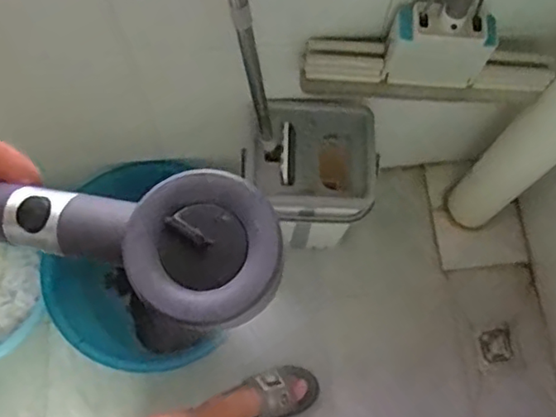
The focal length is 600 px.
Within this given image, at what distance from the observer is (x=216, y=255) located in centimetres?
27.3

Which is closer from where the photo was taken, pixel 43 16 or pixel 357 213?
pixel 43 16

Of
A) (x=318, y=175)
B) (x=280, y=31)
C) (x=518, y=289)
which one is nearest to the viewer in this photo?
(x=280, y=31)

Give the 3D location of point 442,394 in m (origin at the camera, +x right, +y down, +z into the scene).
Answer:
(0.354, 0.401, 1.283)

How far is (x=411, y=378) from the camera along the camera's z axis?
1.307 meters

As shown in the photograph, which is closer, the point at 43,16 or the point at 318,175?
the point at 43,16

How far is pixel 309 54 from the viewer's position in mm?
903

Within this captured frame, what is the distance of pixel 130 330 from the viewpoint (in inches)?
49.86

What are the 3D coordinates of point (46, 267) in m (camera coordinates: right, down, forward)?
(-0.490, 0.126, 1.273)

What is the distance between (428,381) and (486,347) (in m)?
0.151

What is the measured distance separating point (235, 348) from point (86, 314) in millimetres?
334

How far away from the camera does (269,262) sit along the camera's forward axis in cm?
26.7

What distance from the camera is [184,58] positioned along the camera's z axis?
3.014ft

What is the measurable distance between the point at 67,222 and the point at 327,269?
1146mm

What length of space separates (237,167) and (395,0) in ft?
1.301

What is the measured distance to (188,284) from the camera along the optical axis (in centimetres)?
27.0

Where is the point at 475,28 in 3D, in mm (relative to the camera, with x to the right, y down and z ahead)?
(270, -246, 813)

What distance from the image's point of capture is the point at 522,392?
1.262 metres

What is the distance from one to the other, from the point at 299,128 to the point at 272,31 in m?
0.228

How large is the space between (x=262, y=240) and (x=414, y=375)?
1.142 m

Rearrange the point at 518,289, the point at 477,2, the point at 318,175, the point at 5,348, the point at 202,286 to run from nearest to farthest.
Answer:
the point at 202,286 < the point at 477,2 < the point at 318,175 < the point at 5,348 < the point at 518,289

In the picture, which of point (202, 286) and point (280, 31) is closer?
point (202, 286)

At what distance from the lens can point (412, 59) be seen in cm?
86.8
